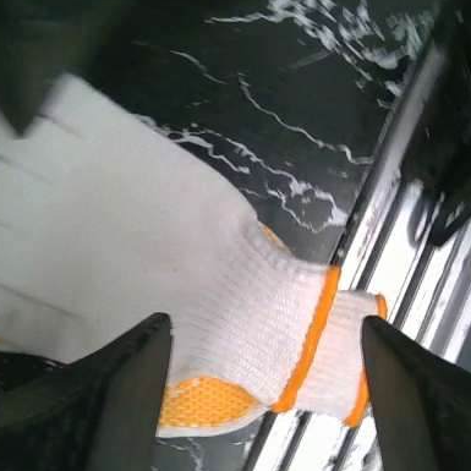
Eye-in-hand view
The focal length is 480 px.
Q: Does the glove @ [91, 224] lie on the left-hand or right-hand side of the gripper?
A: left
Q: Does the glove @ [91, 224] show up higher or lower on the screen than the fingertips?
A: higher
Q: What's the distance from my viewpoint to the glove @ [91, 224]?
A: around 24.6 cm
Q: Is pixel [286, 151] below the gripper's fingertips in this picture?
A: no
